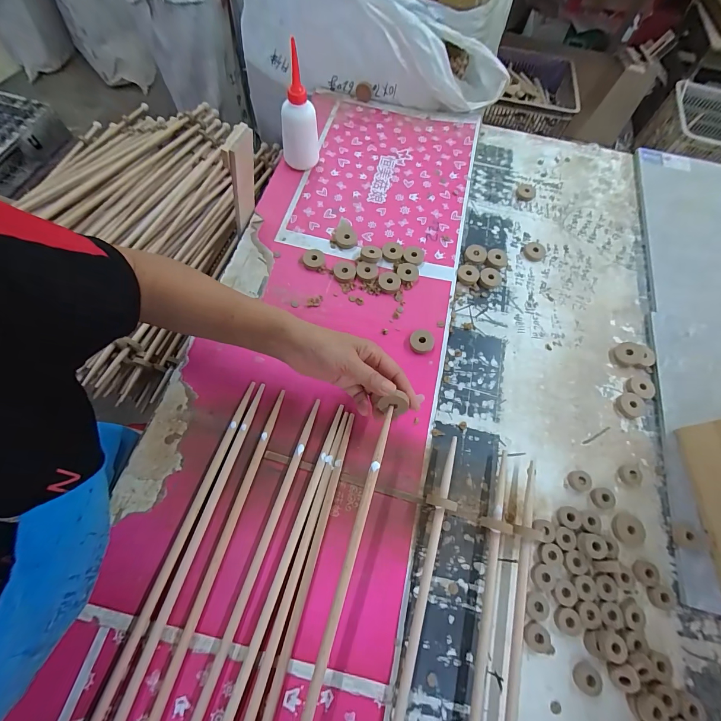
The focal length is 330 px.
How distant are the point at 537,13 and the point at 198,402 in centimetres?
214.2

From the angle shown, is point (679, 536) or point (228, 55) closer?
point (679, 536)

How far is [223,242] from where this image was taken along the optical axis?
73.4 centimetres

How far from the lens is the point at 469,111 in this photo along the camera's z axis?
670 millimetres

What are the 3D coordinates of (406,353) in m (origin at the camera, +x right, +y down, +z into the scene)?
(0.066, -0.011, 0.477)

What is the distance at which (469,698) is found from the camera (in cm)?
33.4

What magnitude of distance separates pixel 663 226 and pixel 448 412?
0.528m

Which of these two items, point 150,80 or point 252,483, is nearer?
point 252,483

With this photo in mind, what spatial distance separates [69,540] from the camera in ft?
0.812

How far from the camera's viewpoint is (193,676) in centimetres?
32.5

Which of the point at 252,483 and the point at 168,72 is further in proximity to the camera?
the point at 168,72

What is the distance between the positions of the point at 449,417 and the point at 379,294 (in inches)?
8.37

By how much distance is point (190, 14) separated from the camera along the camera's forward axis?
1053mm

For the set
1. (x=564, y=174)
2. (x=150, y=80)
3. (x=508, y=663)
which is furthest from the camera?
(x=150, y=80)

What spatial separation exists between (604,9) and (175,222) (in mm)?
1917

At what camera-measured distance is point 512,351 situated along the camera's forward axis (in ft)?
1.616

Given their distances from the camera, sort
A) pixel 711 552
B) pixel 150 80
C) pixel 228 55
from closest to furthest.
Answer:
pixel 711 552 < pixel 228 55 < pixel 150 80

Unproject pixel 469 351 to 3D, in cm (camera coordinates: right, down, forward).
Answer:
(16.1, -1.4, 48.9)

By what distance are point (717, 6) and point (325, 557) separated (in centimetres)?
220.2

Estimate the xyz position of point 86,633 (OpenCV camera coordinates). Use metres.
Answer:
(-0.273, 0.273, 0.329)

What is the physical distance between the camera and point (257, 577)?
1.192ft

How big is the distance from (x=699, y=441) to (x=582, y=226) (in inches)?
15.20

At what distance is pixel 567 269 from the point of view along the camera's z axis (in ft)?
1.821
